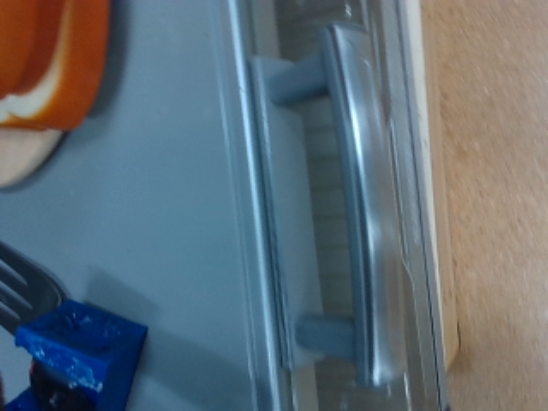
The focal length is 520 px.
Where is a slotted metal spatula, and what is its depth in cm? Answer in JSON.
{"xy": [29, 293], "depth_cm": 27.7}
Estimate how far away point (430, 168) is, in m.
0.366
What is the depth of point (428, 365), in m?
0.348
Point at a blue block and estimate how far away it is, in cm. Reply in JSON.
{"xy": [91, 346], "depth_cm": 21.6}
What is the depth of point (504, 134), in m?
0.402
